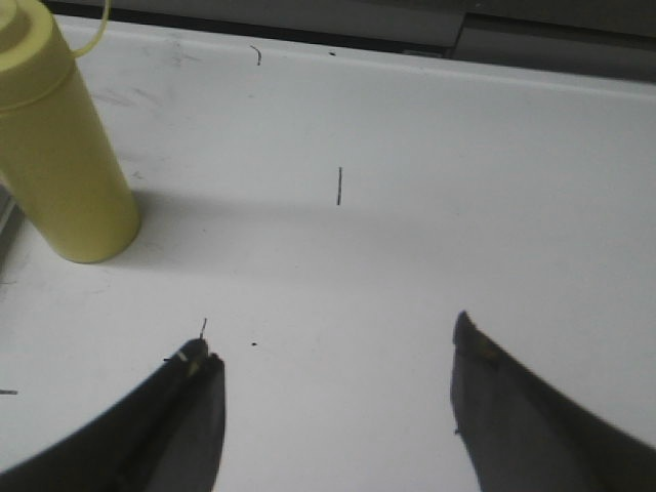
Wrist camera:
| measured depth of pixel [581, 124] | 47.0 cm. |
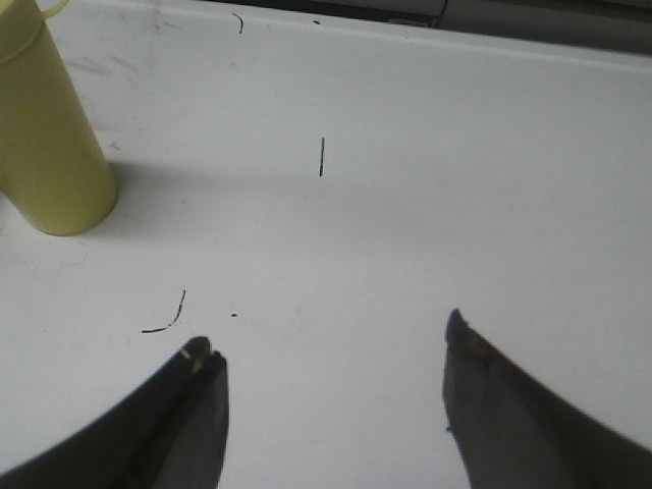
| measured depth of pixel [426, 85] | 45.2 cm. |
